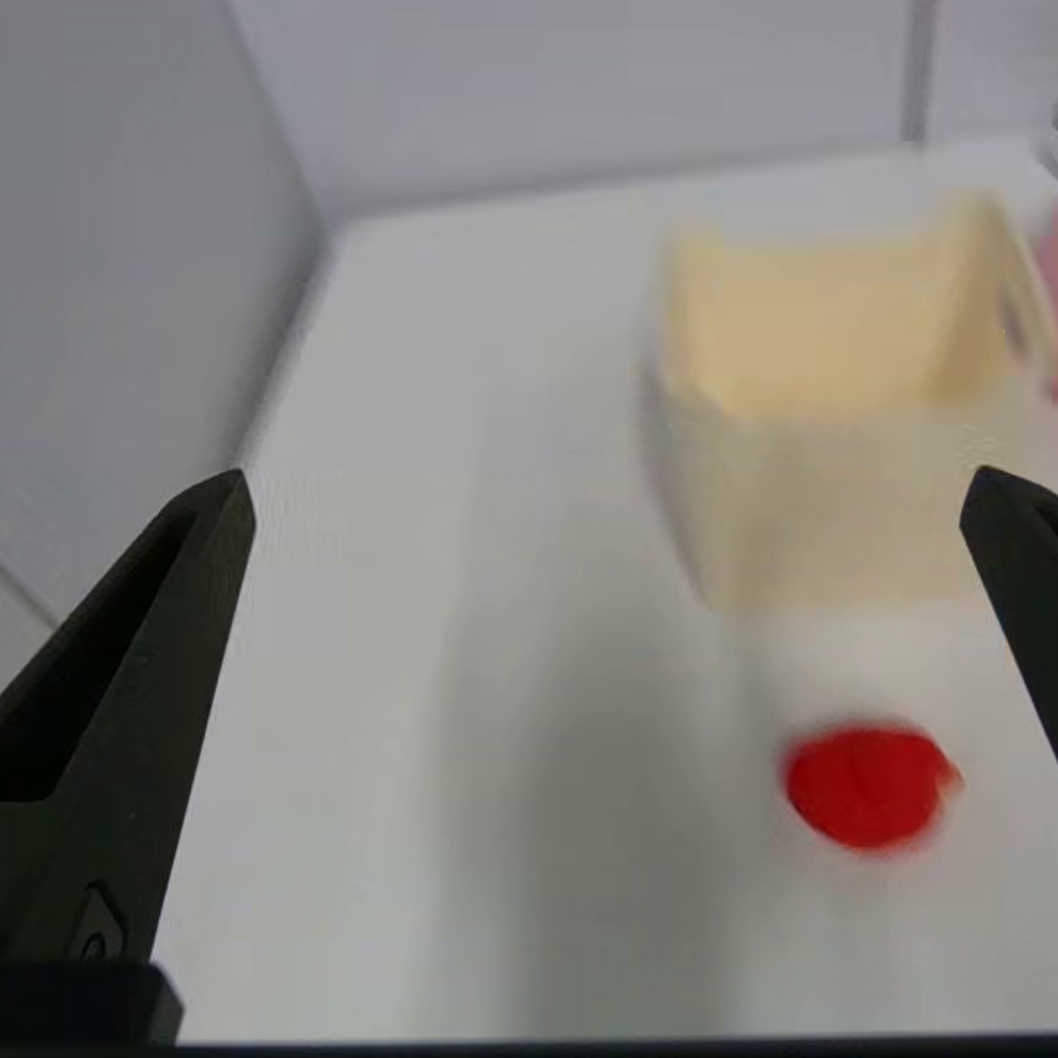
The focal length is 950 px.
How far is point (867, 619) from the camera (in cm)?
37.4
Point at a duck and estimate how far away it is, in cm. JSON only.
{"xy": [869, 786], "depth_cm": 30.4}
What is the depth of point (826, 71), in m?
0.56
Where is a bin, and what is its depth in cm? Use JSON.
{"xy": [844, 397], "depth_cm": 38.5}
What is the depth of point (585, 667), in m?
0.39
